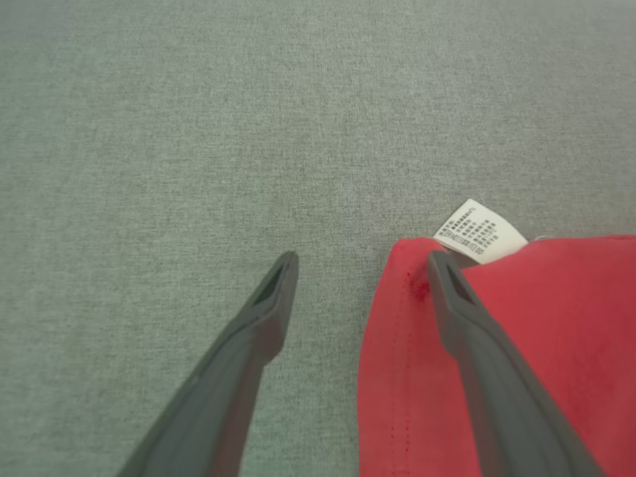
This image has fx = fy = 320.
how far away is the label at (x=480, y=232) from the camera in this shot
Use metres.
0.130 meters
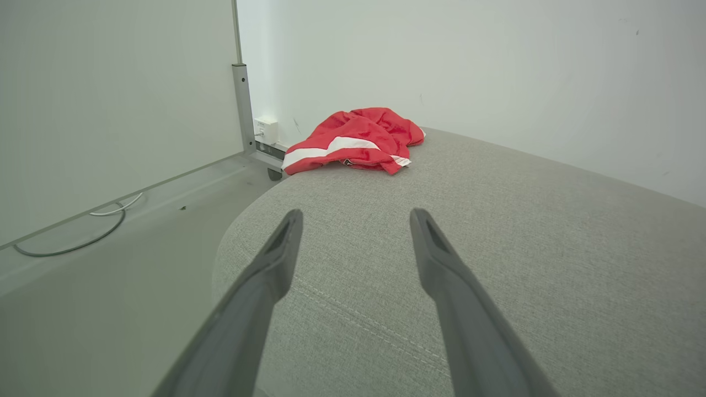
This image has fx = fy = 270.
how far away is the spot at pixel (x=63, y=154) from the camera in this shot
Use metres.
0.542 meters
